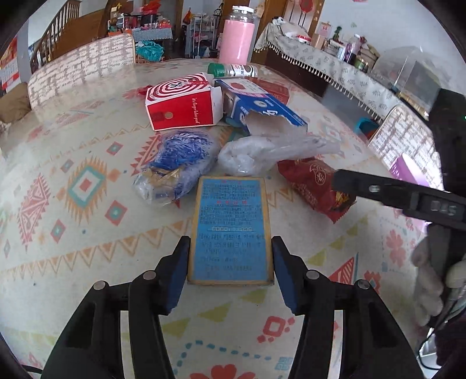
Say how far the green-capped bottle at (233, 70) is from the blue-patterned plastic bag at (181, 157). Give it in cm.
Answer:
About 28.2 centimetres.
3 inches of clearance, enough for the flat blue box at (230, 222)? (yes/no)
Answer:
Yes.
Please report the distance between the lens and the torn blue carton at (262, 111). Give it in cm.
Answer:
About 16.0 centimetres.
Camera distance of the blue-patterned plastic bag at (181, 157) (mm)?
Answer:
About 137 millimetres.
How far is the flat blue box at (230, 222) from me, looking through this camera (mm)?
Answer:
About 121 millimetres.
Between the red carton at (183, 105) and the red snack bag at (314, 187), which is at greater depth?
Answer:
The red carton.
